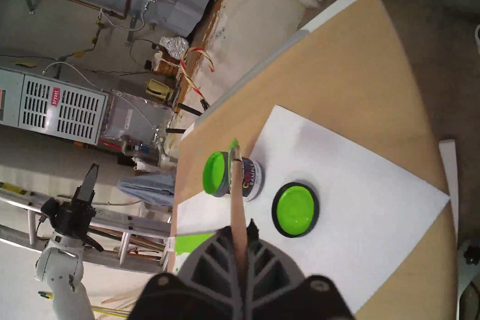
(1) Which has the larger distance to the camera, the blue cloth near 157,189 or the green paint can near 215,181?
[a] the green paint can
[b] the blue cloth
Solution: b
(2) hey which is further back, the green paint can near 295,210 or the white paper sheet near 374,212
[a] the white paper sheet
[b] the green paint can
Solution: b
